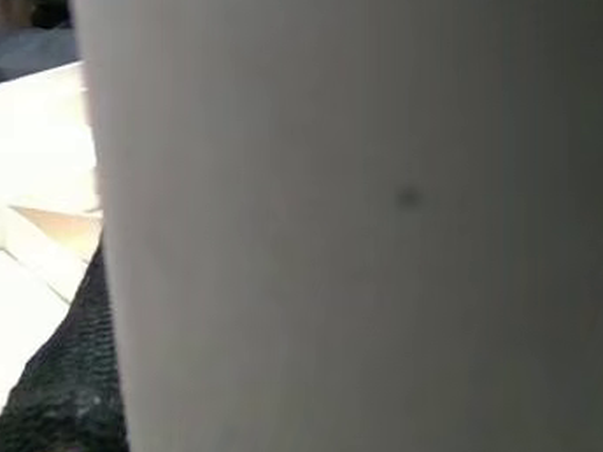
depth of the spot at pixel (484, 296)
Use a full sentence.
The spot at pixel (484, 296) is at a depth of 5cm.
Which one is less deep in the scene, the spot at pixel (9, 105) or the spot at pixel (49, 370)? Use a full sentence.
Of the two, the spot at pixel (9, 105) and the spot at pixel (49, 370), the one nearest the camera is the spot at pixel (49, 370).
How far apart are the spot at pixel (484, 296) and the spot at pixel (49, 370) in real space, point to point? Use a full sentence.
The real-world distance between the spot at pixel (484, 296) and the spot at pixel (49, 370) is approximately 4cm.
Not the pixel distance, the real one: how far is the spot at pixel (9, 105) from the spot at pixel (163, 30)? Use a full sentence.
As the crow flies, the spot at pixel (9, 105) to the spot at pixel (163, 30) is 54cm.
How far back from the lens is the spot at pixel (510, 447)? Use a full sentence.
From the viewpoint of this photo, the spot at pixel (510, 447) is 6cm away.
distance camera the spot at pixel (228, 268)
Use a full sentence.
The spot at pixel (228, 268) lies at roughly 5cm from the camera.
